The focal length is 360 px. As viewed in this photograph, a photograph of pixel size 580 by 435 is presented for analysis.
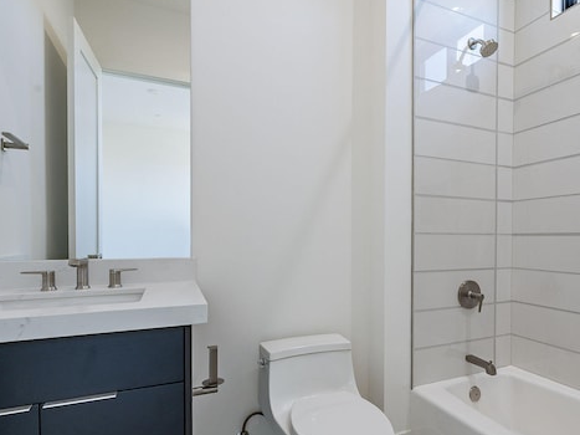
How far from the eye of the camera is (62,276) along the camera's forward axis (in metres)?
1.50

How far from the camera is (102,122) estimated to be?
1.60 m

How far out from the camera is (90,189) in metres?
1.58

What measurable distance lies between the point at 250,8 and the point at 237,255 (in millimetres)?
1133

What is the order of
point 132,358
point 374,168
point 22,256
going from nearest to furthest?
point 132,358, point 22,256, point 374,168

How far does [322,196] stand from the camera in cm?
182

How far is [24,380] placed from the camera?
2.99 feet

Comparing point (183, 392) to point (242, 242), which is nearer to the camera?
point (183, 392)

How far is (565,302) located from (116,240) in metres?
2.11

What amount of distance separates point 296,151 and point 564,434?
1839 mm

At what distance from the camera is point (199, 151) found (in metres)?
1.64

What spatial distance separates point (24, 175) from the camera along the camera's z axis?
154 cm

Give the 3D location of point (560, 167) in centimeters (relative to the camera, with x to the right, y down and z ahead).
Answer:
(137, -25, 169)

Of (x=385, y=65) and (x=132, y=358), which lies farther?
(x=385, y=65)

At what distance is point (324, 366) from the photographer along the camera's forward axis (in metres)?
1.57

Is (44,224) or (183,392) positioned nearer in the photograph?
(183,392)

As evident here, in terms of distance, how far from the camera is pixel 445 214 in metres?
1.80

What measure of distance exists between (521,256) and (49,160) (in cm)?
230

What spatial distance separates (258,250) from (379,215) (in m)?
0.61

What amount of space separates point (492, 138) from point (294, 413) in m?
1.72

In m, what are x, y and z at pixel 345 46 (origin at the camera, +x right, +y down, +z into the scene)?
(0.30, -0.89, 1.90)

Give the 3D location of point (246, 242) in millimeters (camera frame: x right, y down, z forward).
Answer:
(-190, 120, 1691)

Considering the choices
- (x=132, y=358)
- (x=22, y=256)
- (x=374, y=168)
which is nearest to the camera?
(x=132, y=358)
